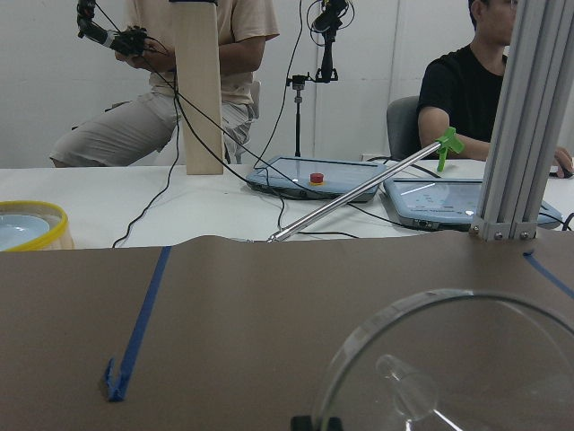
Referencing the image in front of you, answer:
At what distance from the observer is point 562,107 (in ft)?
1.377

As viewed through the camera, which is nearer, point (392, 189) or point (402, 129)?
point (392, 189)

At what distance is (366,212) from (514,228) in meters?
0.330

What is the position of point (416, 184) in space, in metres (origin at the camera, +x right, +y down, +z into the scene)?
(0.276, -0.070, 0.887)

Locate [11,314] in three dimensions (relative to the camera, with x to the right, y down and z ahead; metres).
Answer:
(-0.240, 0.085, 0.360)

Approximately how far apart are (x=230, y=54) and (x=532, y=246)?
1.063 m

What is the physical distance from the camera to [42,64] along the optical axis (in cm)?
203.2

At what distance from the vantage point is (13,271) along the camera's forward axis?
1.394 ft

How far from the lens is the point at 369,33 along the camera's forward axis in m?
2.072

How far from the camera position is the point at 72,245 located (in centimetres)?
65.4

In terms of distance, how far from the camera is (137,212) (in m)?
0.820

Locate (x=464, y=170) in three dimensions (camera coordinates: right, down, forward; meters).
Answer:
(0.455, -0.121, 1.070)

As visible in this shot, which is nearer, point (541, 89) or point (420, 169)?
point (541, 89)

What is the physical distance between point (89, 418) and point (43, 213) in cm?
50.9

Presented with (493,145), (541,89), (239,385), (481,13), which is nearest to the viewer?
(239,385)

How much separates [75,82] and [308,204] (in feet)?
5.782

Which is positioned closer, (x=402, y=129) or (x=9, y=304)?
(x=9, y=304)

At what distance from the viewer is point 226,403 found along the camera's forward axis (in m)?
0.275

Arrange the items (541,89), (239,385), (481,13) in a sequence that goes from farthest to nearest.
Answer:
1. (481,13)
2. (541,89)
3. (239,385)

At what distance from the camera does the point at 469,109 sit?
1343mm

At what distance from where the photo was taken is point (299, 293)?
0.393 meters

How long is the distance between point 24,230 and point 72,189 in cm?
30.3

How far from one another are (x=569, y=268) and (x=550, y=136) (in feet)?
0.458
